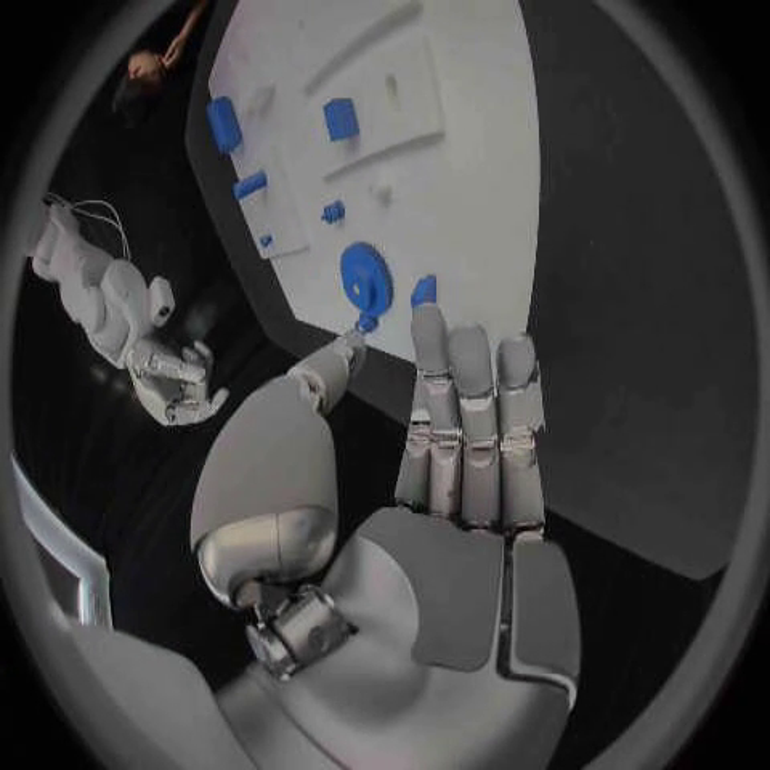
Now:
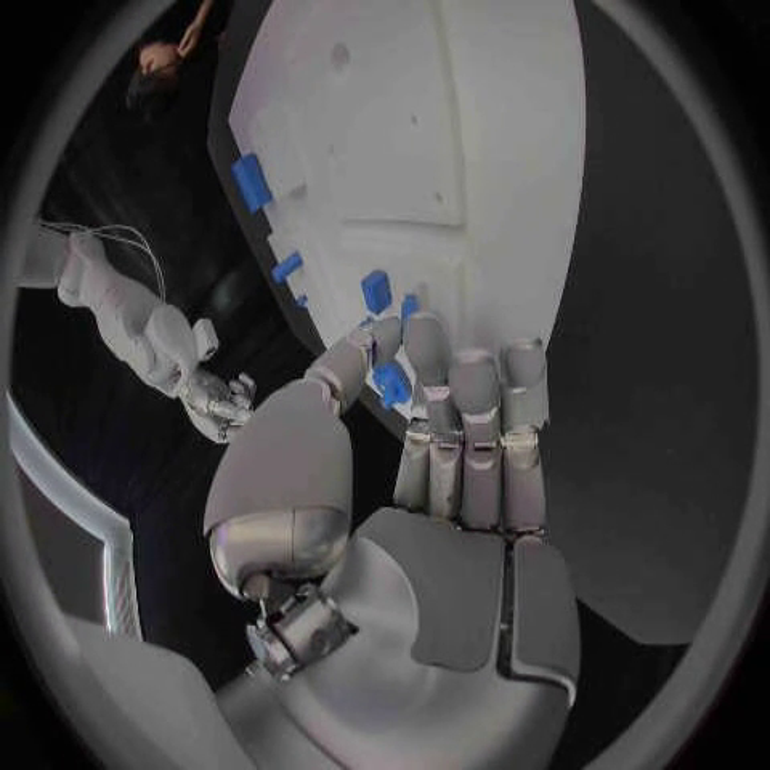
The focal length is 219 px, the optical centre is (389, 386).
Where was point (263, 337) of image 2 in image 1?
[240, 360]
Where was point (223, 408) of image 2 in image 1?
[166, 362]
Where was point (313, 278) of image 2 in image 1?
[277, 199]
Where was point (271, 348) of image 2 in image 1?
[248, 370]
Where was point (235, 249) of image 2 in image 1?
[209, 263]
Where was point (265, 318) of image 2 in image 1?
[241, 339]
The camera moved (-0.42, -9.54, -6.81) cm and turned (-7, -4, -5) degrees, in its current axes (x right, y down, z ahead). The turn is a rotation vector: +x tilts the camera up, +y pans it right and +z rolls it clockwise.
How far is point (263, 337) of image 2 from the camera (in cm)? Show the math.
Match in image 1: (240, 360)
Lens distortion: too large to triangulate
Estimated depth: about 126.3 cm
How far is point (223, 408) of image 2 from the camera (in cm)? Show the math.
Match in image 1: (166, 362)
Lens distortion: too large to triangulate
Estimated depth: about 26.8 cm
